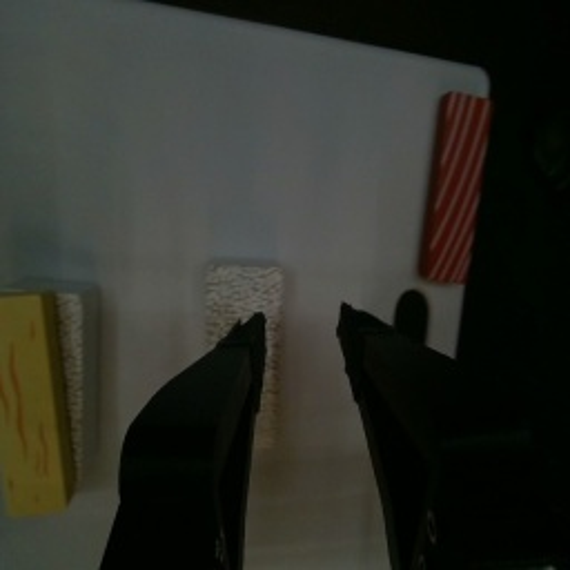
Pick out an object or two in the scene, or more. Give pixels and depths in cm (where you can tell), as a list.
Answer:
- plain white rice block (243, 312)
- salmon (457, 185): 20.6 cm
- white mat (223, 134): 18.9 cm

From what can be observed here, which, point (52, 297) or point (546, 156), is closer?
point (52, 297)

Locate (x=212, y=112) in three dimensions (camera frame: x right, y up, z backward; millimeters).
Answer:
(-39, 70, -187)

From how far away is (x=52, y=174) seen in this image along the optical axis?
182 mm

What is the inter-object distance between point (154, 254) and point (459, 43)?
0.20 m

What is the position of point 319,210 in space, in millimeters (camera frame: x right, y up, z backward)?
(20, 32, -200)

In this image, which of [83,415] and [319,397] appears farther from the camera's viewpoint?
[319,397]

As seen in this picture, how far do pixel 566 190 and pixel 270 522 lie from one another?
0.810 feet

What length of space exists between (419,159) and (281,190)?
0.270ft

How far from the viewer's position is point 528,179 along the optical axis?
21.9 cm

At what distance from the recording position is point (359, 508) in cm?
22.6

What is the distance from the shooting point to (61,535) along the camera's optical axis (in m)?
0.20

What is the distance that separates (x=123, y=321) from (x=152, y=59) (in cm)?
10.7

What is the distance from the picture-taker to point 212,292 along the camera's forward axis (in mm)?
186

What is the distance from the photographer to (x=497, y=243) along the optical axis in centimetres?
22.3

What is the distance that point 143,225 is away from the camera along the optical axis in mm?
190

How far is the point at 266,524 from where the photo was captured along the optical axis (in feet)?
0.72
